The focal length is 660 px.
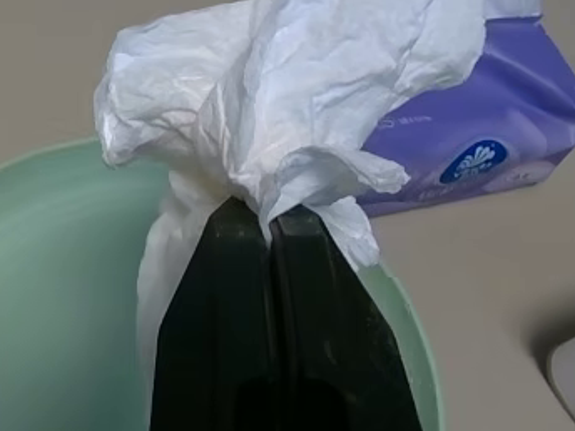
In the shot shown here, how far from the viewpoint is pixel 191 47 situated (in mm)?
104

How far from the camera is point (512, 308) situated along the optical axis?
287 millimetres

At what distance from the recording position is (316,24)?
0.10 meters

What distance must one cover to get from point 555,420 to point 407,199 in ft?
0.32

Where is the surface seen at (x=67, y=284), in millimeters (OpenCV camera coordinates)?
(-81, 26, 237)

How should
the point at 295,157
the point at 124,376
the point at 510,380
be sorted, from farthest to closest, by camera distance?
the point at 510,380, the point at 124,376, the point at 295,157

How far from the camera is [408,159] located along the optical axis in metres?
0.26

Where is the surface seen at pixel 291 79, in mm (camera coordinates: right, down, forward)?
(1, -21, 98)

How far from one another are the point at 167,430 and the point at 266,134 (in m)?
0.04

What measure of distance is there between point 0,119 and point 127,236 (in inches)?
3.65

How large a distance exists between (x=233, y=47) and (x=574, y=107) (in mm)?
218

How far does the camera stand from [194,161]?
11.0 cm

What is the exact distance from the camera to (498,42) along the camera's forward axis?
0.28 m

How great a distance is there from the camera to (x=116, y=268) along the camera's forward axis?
245 millimetres

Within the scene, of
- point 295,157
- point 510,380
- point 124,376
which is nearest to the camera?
point 295,157

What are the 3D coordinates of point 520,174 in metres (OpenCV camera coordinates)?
(0.103, -0.019, 0.307)

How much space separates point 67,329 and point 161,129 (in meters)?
0.15

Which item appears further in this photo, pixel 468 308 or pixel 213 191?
pixel 468 308

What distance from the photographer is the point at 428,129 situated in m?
0.26

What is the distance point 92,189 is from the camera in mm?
253

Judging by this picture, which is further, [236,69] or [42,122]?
[42,122]
